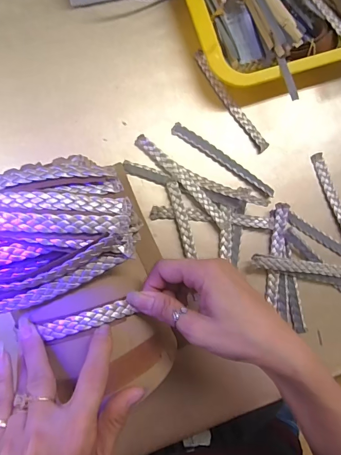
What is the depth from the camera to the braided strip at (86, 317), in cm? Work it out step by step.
Opposite edges: (39, 334), (131, 307)
True size across the view ~ 7.3 cm
Size in the image = sqrt((131 - 39)**2 + (334 - 307)**2) = 96 px
Focal length ~ 350 px
Depth = focal length * true size / size in the image = 350 * 7.3 / 96 = 26.6 cm
